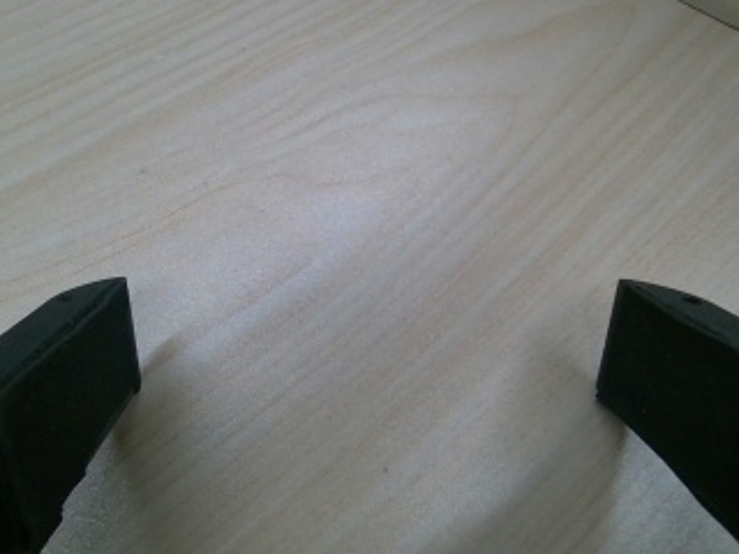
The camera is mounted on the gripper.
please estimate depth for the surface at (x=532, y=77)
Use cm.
15.3 cm

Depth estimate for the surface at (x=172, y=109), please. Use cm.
13.4 cm

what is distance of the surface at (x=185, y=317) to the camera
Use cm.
11.0 cm

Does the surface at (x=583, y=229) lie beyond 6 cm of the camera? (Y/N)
Y

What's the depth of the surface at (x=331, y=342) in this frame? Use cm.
11.1 cm

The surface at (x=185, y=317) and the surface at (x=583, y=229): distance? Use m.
0.100 m

